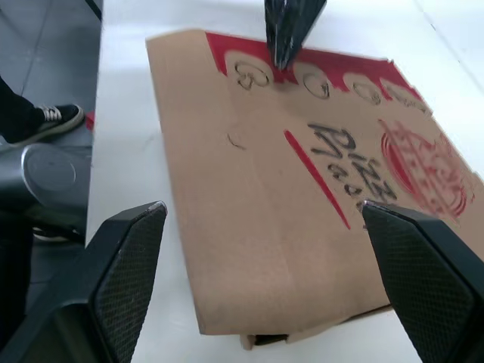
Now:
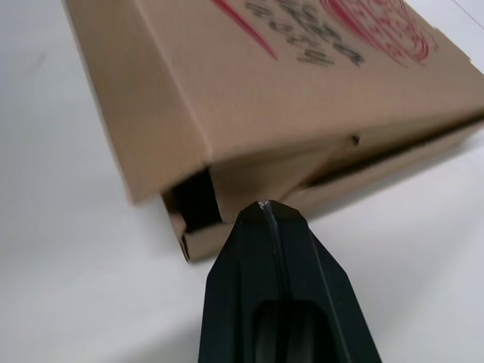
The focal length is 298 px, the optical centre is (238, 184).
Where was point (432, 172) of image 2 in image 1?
hidden
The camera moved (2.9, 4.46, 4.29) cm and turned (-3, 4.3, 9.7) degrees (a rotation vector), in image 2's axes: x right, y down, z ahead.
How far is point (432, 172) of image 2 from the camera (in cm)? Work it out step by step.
Match in image 1: hidden, so can't triangulate
Depth by eye ≈ 19.5 cm
